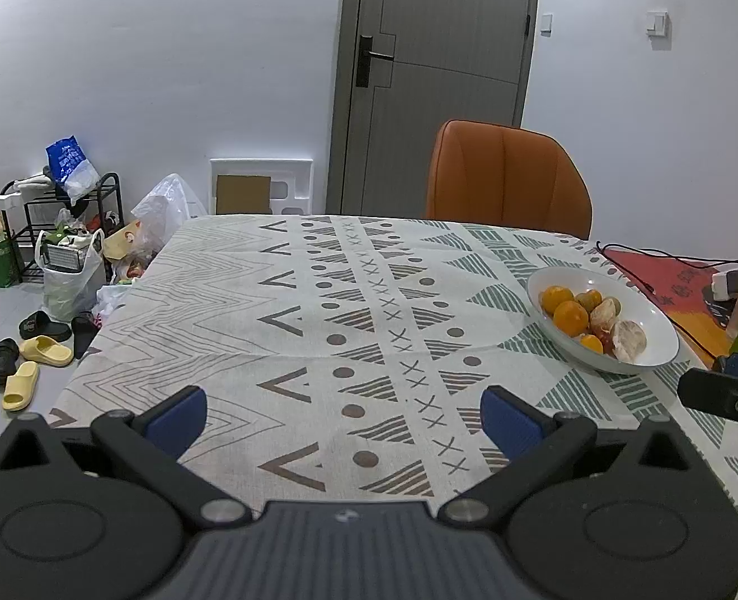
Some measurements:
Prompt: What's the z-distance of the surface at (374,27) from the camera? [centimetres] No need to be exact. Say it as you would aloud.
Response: one hundred fifty-one centimetres

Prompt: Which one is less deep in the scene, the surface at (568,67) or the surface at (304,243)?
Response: the surface at (304,243)

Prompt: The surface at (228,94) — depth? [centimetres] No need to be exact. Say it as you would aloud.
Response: one hundred fifty-seven centimetres

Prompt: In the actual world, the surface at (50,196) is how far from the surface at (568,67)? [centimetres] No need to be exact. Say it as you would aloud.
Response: two hundred thirty-seven centimetres

